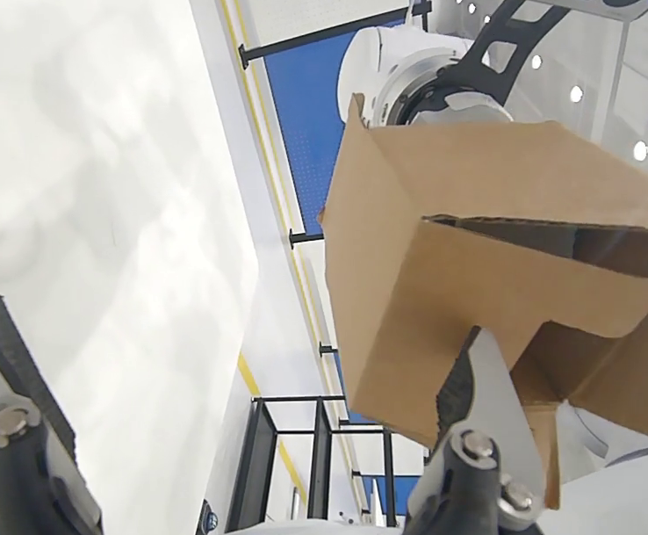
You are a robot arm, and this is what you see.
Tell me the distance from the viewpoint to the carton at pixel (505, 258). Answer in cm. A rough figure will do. Its depth is about 12 centimeters.
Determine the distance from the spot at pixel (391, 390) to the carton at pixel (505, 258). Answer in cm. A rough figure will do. My estimate is 6 centimeters.
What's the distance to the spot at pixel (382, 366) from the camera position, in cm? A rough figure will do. 14 centimeters, roughly.
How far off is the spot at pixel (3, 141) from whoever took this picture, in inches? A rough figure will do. Maybe 8 inches.
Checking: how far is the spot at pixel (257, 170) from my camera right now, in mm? Roughly 2978 millimeters.
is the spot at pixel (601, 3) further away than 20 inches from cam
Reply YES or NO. NO.
